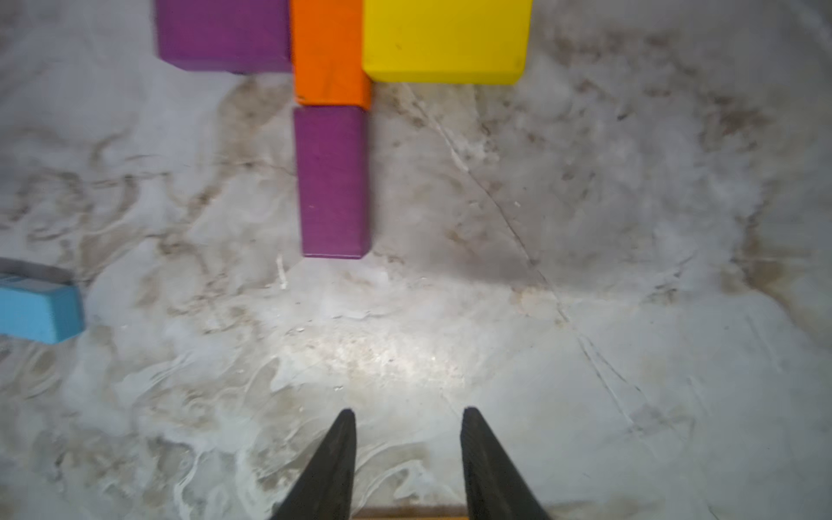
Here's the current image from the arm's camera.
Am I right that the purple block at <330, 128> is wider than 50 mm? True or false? False
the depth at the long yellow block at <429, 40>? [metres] Around 0.108 m
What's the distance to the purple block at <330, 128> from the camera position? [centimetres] Around 11.9 cm
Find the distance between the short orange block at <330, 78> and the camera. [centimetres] Around 11.5 cm
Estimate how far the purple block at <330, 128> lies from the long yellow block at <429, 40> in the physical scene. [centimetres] Around 4.8 cm
